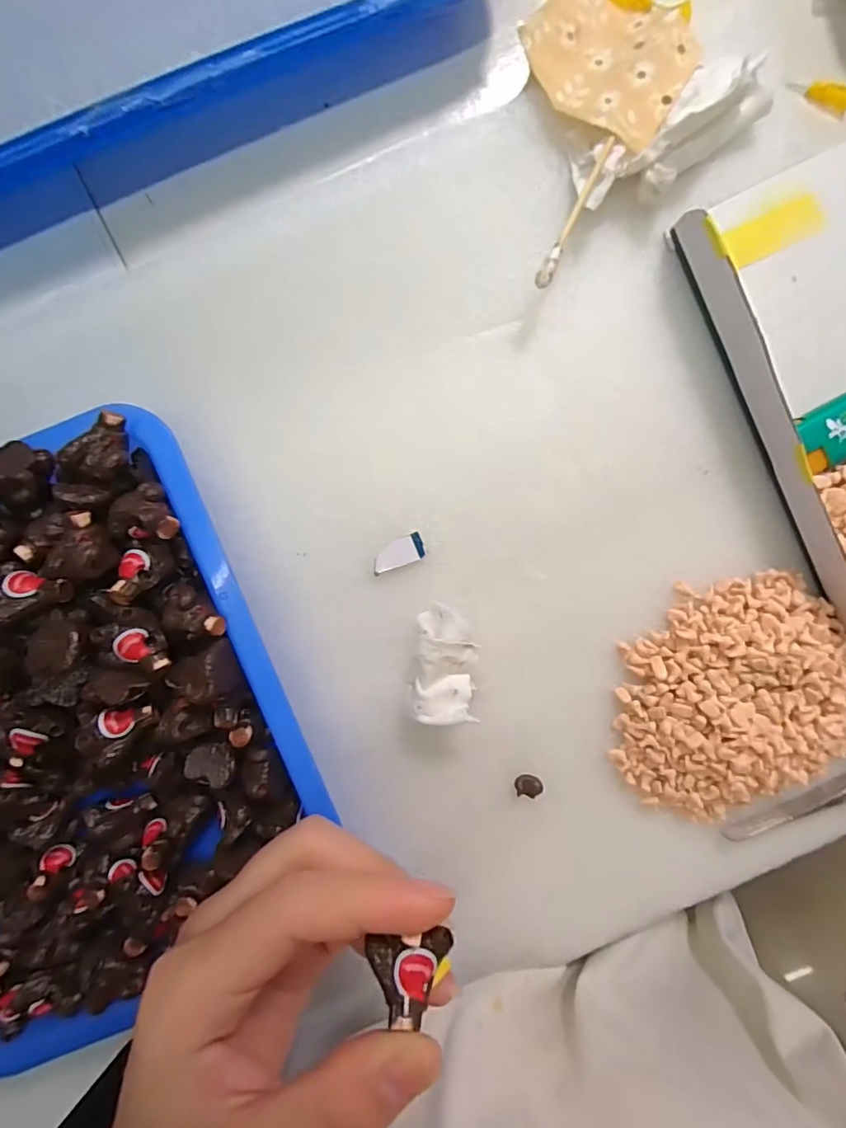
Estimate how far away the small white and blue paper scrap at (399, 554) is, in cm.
21.2
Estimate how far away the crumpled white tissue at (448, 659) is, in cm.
20.8
